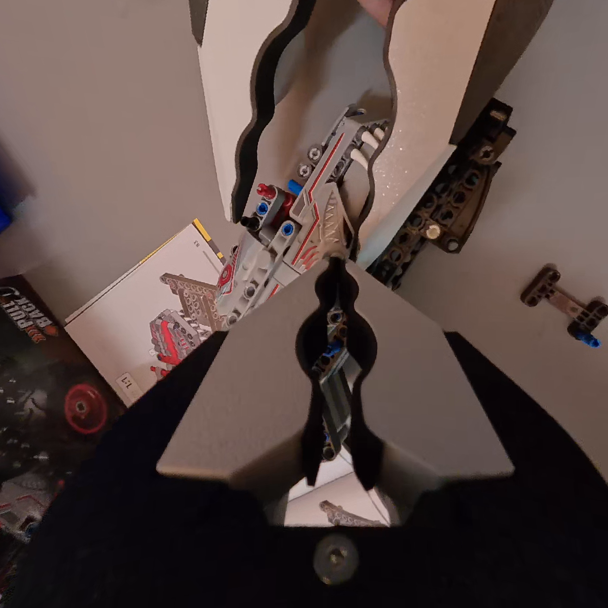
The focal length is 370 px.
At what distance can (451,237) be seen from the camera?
0.158m

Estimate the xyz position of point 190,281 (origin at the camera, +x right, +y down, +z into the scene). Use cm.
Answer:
(-7.0, -1.4, 24.7)

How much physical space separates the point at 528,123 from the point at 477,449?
0.183m

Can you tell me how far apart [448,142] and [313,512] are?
24.2 cm

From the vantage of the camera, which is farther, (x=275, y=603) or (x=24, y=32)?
(x=24, y=32)

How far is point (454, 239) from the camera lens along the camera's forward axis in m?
0.161

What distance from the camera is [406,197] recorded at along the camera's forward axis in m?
0.127

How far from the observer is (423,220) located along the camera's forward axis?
155 mm

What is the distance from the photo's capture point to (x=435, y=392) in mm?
78

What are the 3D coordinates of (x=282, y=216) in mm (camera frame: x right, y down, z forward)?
(-8, -39, 170)

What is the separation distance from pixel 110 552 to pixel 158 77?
237 mm

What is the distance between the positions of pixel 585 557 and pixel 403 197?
4.19 inches

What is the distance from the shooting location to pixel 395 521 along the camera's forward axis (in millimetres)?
233

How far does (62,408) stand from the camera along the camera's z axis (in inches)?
9.66

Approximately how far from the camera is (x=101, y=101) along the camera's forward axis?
232 mm

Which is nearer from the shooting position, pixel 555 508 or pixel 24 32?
pixel 555 508

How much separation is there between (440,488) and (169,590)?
4.2 centimetres

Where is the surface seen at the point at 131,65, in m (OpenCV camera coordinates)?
(-0.095, -0.135, 0.222)

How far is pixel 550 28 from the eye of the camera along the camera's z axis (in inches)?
6.59

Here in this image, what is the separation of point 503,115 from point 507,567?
0.150 meters
